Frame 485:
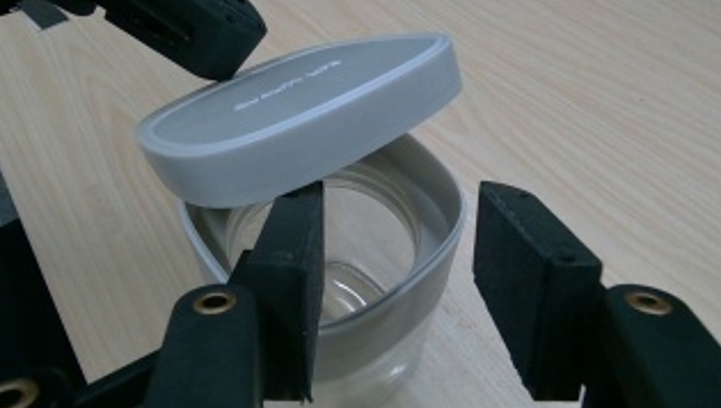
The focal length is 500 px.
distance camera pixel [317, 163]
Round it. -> Around 10 centimetres.
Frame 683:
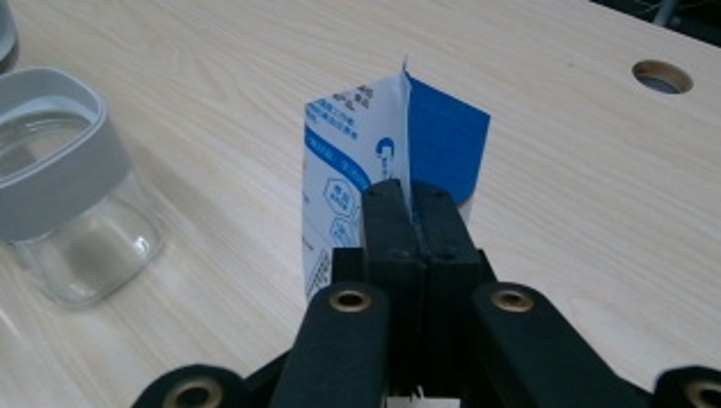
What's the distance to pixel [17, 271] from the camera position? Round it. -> Around 29 centimetres.
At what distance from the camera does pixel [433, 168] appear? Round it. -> Around 13 centimetres.
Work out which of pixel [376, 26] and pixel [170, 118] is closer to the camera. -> Pixel [170, 118].
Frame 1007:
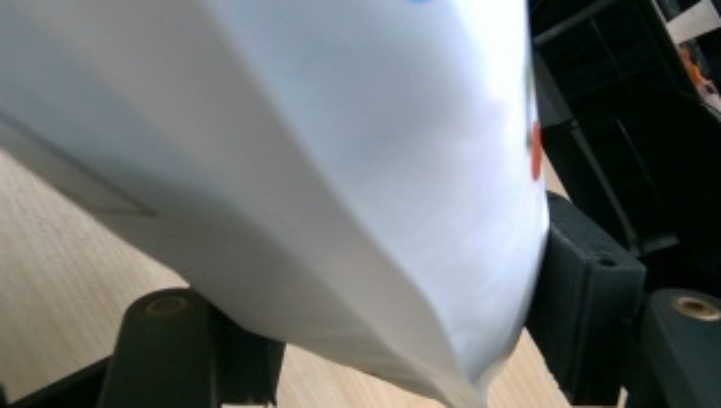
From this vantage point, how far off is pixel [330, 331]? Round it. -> Around 7 centimetres.
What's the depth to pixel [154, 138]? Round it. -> Around 4 centimetres.
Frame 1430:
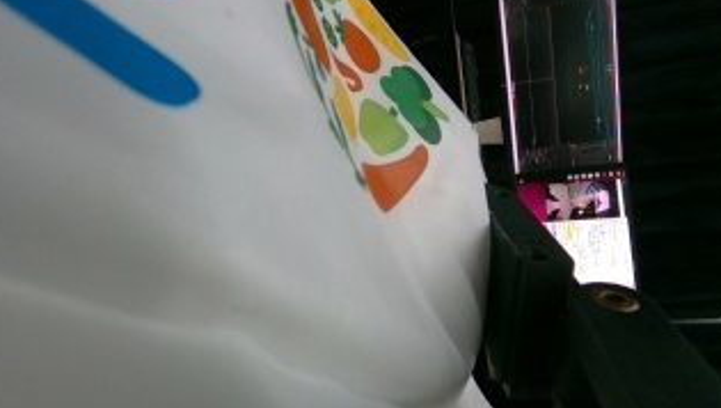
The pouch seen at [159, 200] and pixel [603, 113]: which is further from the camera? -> Pixel [603, 113].
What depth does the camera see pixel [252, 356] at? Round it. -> Around 6 centimetres.
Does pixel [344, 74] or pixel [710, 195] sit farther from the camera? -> Pixel [710, 195].
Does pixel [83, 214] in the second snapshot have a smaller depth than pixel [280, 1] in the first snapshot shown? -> Yes.
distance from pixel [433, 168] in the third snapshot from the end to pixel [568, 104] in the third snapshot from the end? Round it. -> Around 32 centimetres.
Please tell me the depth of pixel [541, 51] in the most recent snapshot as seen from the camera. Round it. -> Around 191 centimetres.
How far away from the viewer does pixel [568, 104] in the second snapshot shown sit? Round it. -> Around 40 centimetres.
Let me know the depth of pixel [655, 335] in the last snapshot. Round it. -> Around 7 centimetres.
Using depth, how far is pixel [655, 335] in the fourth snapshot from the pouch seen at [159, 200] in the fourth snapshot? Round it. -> Around 7 centimetres.
